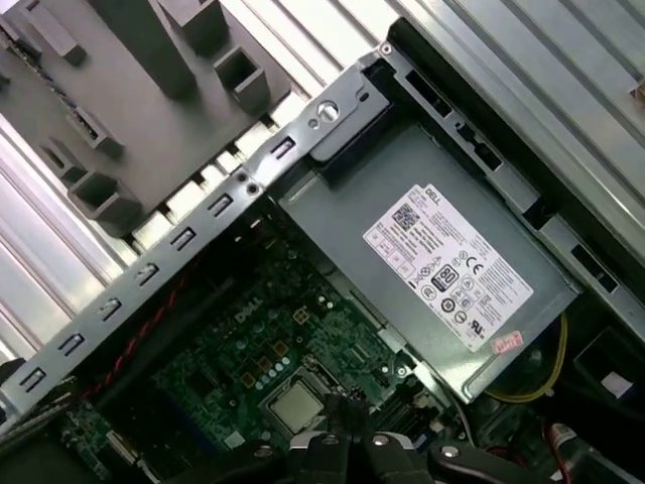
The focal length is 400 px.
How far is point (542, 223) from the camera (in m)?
0.187
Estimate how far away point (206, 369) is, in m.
0.327
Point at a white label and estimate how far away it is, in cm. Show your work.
Location: (424, 239)
Edge pixels: (392, 206), (503, 322)
Size in the image = √((503 − 392)² + (322 − 206)²) = 161 px
Actual size ≈ 7.8 cm
Depth = focal length × actual size ÷ size in the image = 400 × 7.8 ÷ 161 = 19.4 cm
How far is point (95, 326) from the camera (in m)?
0.173
